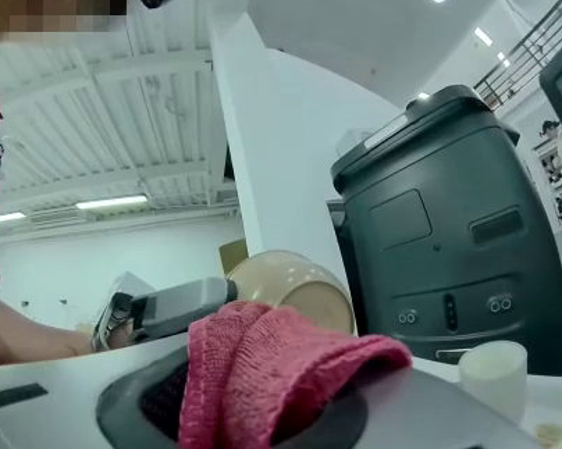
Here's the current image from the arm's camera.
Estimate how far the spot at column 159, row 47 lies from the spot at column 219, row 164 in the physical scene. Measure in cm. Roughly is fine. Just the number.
174
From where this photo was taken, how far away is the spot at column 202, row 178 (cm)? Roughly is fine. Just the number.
318
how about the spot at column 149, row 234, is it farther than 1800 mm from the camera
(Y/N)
Y
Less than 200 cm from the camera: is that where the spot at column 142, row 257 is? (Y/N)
N
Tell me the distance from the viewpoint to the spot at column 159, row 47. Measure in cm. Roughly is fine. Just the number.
126
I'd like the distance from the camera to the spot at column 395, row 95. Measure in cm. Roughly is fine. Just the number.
451
